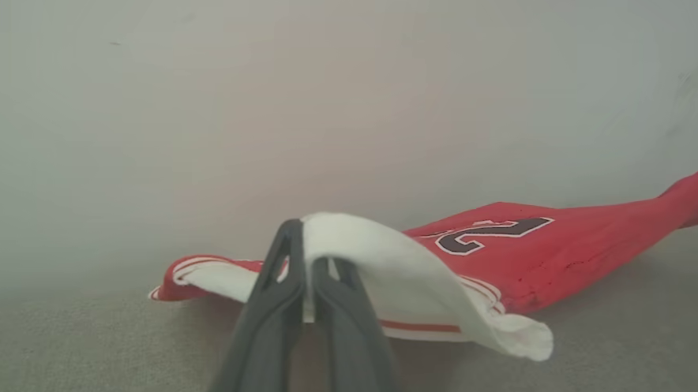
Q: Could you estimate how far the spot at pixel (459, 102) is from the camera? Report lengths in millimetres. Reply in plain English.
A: The spot at pixel (459, 102) lies at roughly 492 mm from the camera.
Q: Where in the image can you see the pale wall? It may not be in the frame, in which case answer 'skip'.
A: (293, 74)
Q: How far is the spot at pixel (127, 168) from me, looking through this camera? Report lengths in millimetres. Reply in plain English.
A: Looking through the camera, the spot at pixel (127, 168) is about 427 mm away.
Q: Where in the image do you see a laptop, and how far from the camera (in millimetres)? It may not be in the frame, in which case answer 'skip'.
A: skip
